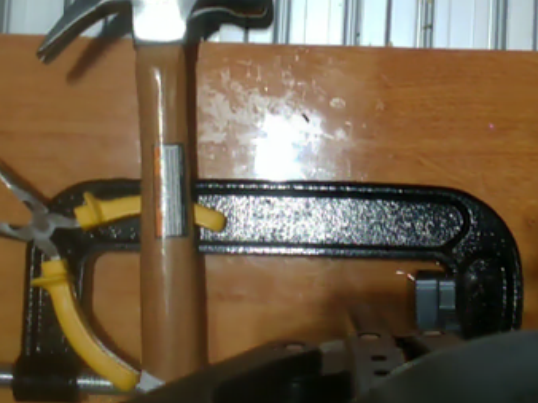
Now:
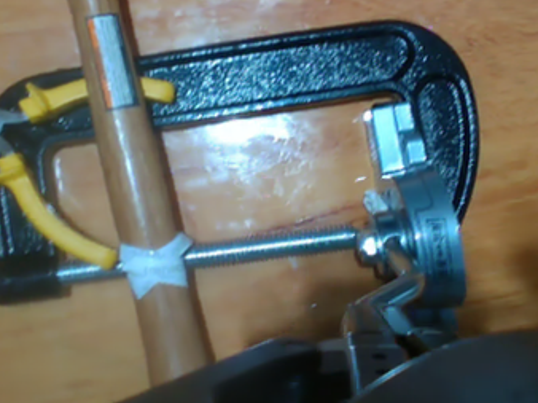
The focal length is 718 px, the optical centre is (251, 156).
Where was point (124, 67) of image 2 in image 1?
[180, 197]
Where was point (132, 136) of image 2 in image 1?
[175, 267]
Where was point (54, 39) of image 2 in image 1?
[120, 146]
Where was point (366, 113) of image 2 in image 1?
[410, 276]
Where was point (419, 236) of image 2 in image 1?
out of view
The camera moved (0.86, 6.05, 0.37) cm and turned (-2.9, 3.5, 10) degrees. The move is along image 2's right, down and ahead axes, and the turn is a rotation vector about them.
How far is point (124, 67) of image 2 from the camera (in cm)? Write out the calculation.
In image 1: (180, 197)
Lens distortion: small
Corrected for the turn = (180, 197) rotated by (2.9, -3.5, -10) degrees = (141, 177)
Shift in y = 177 - 67 = 110 px
Pixels from centre = 177 - 156 = 21 px
Depth = (focal length · move down - pixels from centre · move ahead) / shift = (718 · 6.05 - 21 · 0.37) / 110 = (4343.9 - 7.77) / 110 = 4336.13 / 110 = 39.4 cm
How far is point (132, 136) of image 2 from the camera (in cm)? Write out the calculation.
In image 1: (175, 267)
Lens distortion: small
Corrected for the turn = (175, 267) rotated by (2.9, -3.5, -10) degrees = (149, 246)
Shift in y = 246 - 136 = 110 px
Pixels from centre = 246 - 156 = 90 px
Depth = (focal length · move down - pixels from centre · move ahead) / shift = (718 · 6.05 - 90 · 0.37) / 110 = (4343.9 - 33.3) / 110 = 4310.6 / 110 = 39.2 cm
